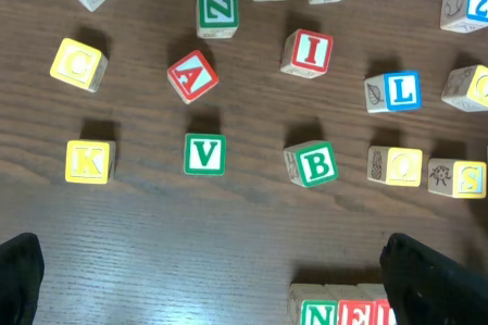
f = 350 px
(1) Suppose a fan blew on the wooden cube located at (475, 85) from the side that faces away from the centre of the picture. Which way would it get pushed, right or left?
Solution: left
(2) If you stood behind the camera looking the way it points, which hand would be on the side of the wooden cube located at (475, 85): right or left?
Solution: right
